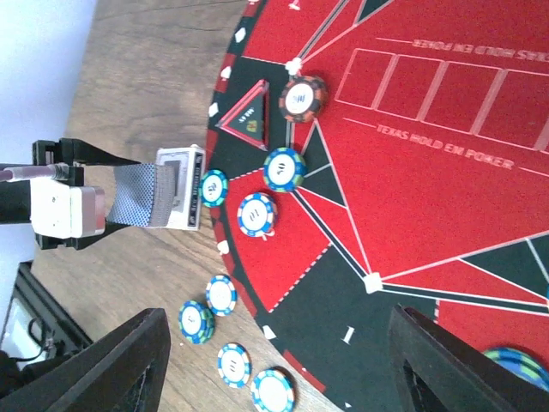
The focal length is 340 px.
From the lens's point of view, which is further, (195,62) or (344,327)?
(195,62)

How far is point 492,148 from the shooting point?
0.215 metres

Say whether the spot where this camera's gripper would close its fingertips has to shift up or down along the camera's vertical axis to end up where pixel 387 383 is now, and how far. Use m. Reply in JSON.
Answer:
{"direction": "down", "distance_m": 0.093}

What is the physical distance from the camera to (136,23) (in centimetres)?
48.7

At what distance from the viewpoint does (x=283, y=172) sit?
29.6 centimetres

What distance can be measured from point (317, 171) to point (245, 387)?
0.211 meters

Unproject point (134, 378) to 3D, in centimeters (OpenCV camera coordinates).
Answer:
(-3.1, 3.8, 7.4)

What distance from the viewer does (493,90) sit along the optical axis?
218mm

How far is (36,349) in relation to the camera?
561 mm

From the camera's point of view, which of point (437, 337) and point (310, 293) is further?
point (310, 293)

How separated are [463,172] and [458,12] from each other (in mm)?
115

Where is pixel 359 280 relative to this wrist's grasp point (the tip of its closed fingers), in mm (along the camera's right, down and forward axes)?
(65, 23, 162)

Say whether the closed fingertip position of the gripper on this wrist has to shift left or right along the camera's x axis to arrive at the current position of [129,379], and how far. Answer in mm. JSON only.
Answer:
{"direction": "left", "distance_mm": 33}

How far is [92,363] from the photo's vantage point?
0.062 meters

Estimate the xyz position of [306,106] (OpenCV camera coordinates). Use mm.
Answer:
(28, -84, 280)

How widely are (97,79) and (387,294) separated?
544 millimetres

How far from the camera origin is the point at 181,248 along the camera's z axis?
0.381 m

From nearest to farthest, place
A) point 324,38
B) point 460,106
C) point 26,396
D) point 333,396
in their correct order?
1. point 26,396
2. point 460,106
3. point 333,396
4. point 324,38

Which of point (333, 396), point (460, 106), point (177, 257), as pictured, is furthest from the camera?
point (177, 257)

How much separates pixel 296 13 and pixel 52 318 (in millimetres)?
575

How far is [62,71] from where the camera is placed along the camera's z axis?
0.608 metres

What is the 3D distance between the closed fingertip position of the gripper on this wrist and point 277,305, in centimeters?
21.0

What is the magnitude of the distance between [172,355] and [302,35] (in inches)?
14.23

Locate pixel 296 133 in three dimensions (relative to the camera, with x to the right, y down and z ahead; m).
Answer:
(0.021, -0.066, 0.304)

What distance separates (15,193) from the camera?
0.952 feet

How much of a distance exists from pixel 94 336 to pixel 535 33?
57.1 cm

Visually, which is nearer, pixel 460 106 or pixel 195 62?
pixel 460 106
